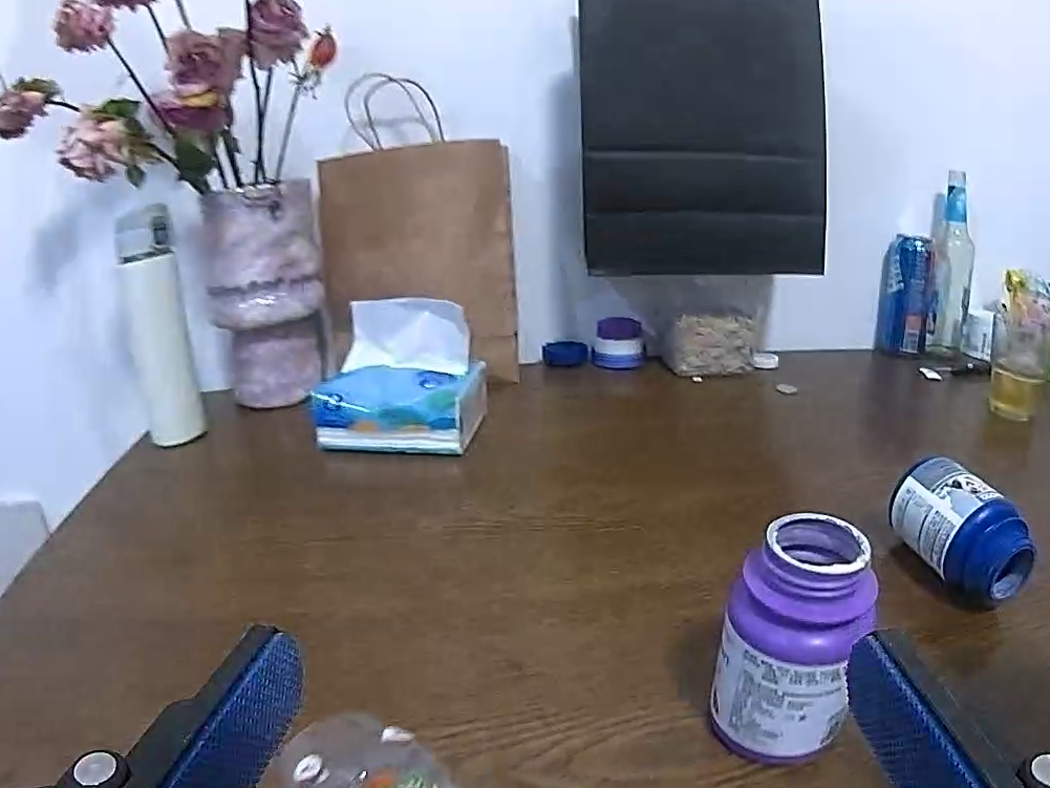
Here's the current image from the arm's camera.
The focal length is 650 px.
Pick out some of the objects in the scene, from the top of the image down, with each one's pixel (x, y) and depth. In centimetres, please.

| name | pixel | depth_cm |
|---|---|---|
| brown paper bag | [432, 218] | 64.5 |
| clear glass bottle | [951, 271] | 76.1 |
| white water bottle | [148, 272] | 49.7 |
| blue drink can | [905, 282] | 77.1 |
| marbled flower vase | [265, 285] | 58.9 |
| blue tissue box | [376, 407] | 52.1 |
| blue bottle | [975, 538] | 31.7 |
| purple bottle | [798, 604] | 22.2 |

